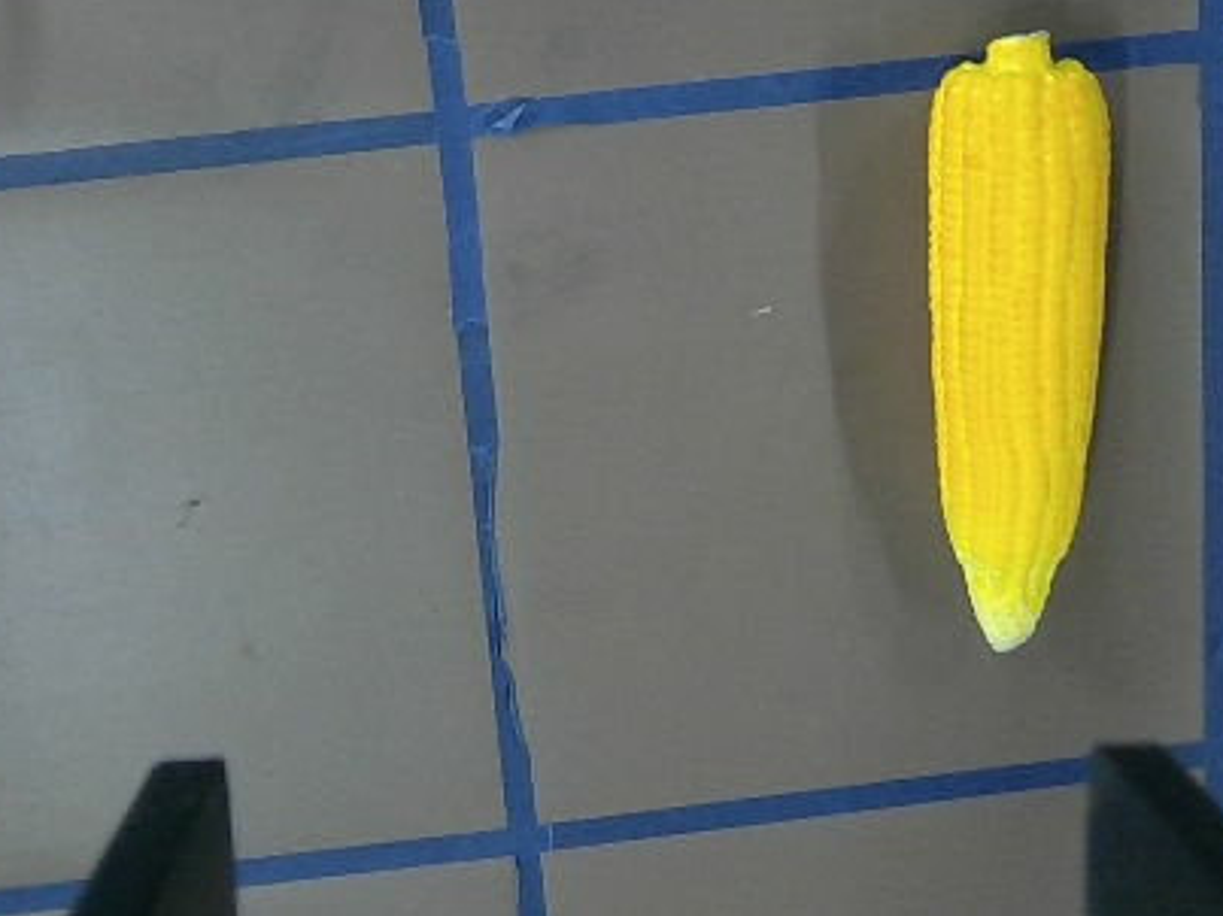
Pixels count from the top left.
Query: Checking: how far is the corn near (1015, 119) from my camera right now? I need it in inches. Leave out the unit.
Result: 15.5
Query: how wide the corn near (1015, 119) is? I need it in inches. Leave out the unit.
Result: 1.8
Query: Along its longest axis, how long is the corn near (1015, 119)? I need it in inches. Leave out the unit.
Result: 7.3
